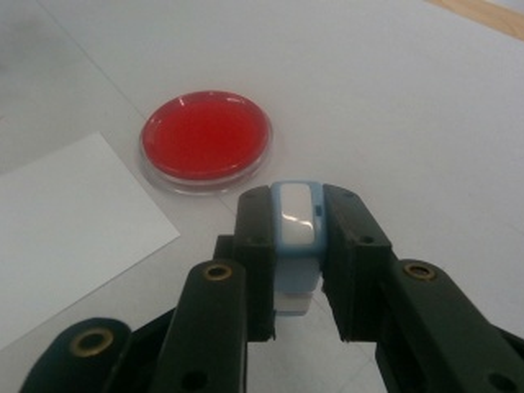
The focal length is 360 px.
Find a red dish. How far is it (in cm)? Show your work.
Position in the image: (207, 140)
Endpoints: (141, 141), (271, 141)
Size in pixels = 271 − 141 = 130 px
True size ≈ 7.6 cm
Depth = focal length × true size / size in pixels = 360 × 7.6 / 130 = 21.0 cm
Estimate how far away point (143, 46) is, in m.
0.301
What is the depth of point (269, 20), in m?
0.328
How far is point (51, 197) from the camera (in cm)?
20.2
